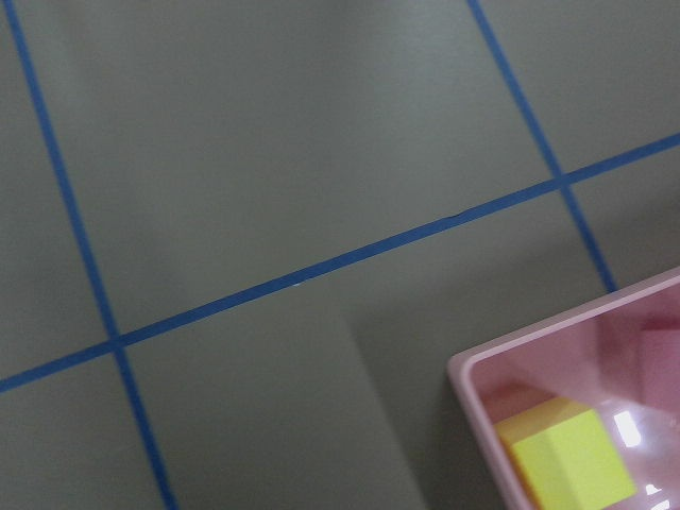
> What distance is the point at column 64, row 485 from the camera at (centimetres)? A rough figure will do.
40 cm.
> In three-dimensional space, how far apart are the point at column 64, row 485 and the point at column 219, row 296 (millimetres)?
I get 195 mm.
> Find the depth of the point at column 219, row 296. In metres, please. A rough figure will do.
Roughly 0.41 m from the viewpoint.
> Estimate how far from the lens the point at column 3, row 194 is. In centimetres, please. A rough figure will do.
Roughly 43 cm from the viewpoint.
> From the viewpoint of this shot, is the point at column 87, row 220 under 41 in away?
Yes.
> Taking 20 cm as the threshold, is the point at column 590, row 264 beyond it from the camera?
Yes.
